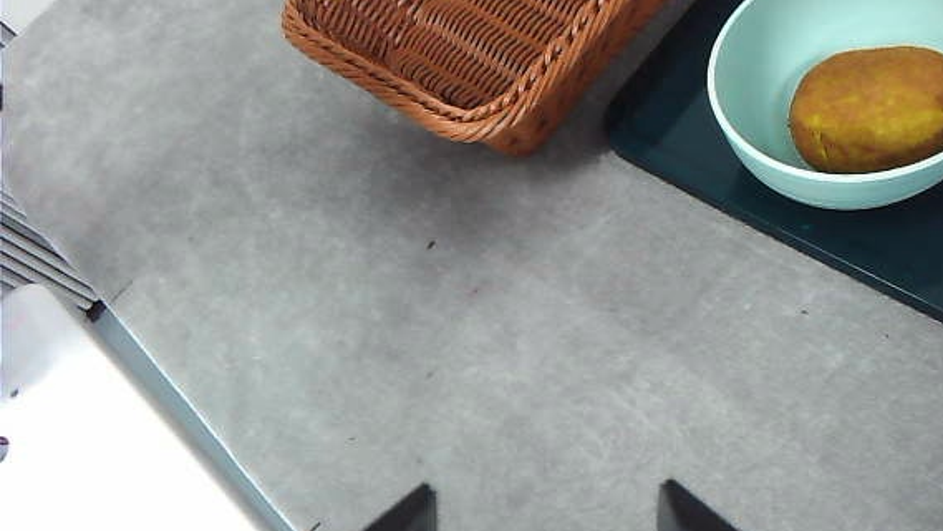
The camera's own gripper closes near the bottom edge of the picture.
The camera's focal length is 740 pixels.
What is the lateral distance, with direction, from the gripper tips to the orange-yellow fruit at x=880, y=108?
right: 13.5 cm
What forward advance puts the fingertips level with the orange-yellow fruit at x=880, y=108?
21.0 cm
